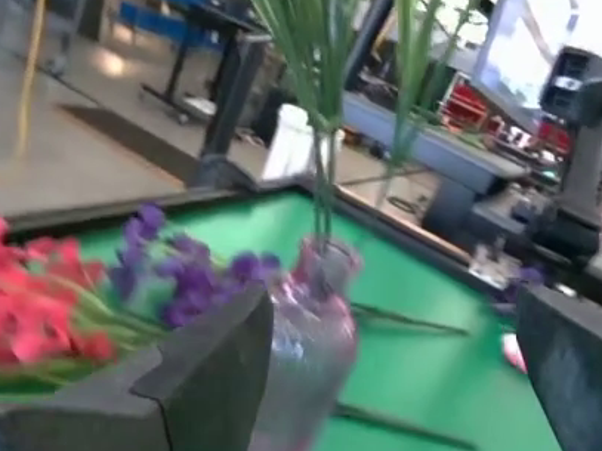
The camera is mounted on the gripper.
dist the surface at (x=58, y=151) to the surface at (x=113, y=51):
295.7 centimeters.
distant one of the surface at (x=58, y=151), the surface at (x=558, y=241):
The surface at (x=58, y=151).
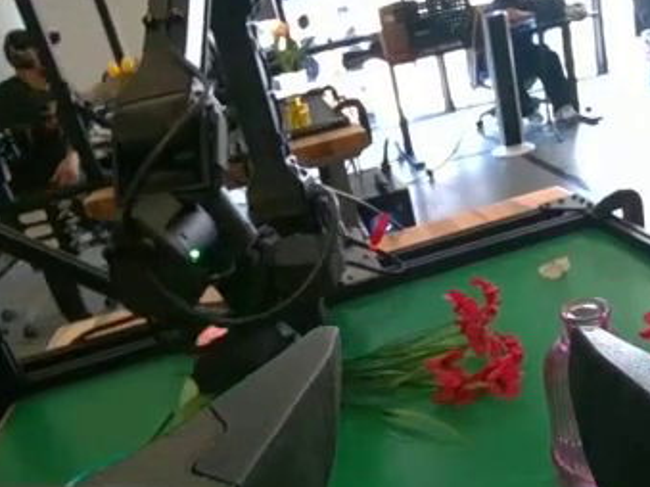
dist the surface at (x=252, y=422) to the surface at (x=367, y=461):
38.7 centimeters.
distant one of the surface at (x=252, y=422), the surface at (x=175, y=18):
The surface at (x=175, y=18).
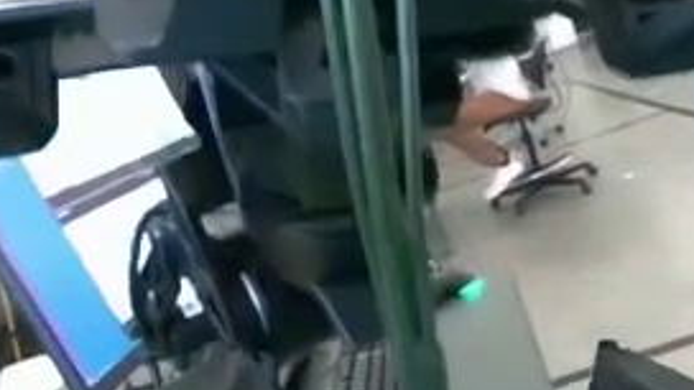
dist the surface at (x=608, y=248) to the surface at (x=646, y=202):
56.0 centimeters.
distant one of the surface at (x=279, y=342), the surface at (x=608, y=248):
The surface at (x=608, y=248).
